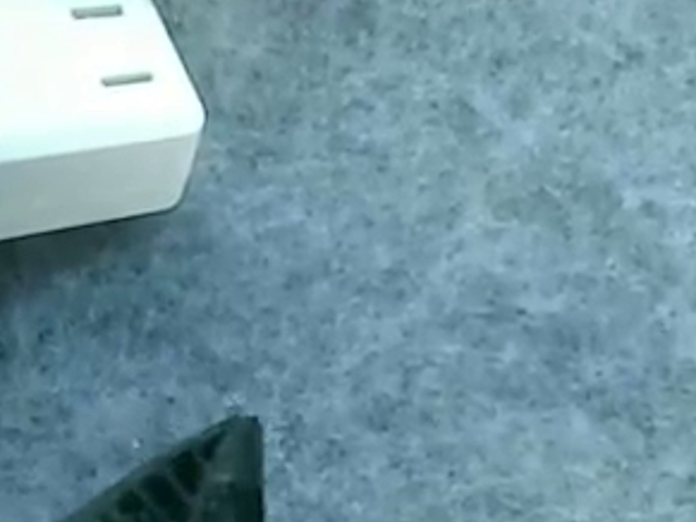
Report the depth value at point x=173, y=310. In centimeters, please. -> 16.1 cm
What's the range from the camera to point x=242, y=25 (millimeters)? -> 167 mm
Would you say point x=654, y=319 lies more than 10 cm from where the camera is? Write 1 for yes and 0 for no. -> 1
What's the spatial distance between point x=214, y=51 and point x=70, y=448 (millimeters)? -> 64 mm
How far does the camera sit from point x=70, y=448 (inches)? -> 6.2 in
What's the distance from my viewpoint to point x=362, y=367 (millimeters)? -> 159 mm
